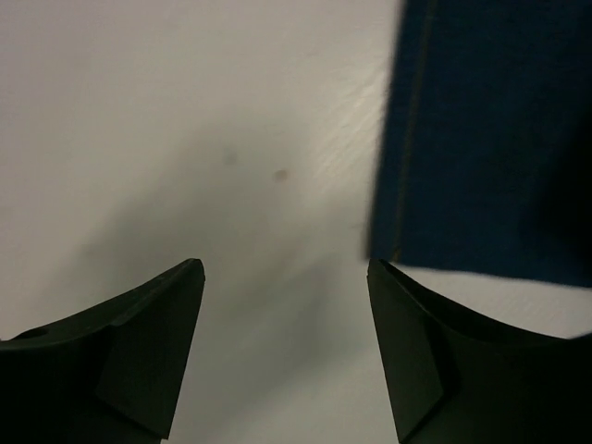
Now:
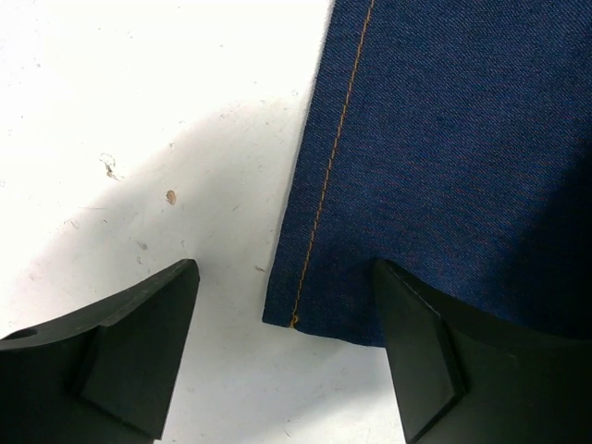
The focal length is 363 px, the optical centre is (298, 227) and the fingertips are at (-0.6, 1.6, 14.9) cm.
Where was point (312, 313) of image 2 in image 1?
[415, 242]
